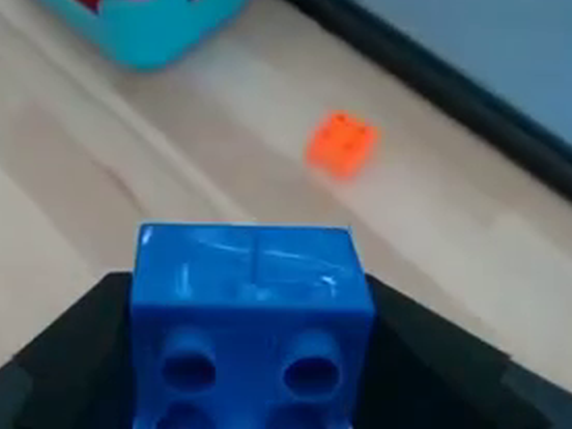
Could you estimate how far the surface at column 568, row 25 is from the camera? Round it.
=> I'd say 172 centimetres.
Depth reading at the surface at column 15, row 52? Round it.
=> 47 centimetres from the camera.
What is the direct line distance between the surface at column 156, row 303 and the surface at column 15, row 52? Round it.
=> Just about 44 centimetres.
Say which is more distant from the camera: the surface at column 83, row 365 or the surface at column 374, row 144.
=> I think the surface at column 374, row 144.
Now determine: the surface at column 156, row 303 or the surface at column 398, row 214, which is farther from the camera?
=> The surface at column 398, row 214 is the more distant one.
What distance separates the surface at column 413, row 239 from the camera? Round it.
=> Estimated at 43 centimetres.
